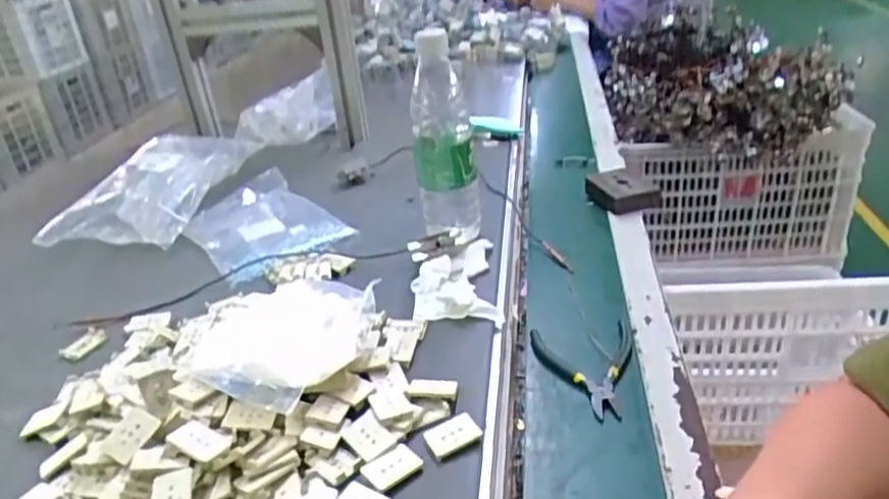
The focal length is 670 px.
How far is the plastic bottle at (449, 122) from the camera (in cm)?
70.9
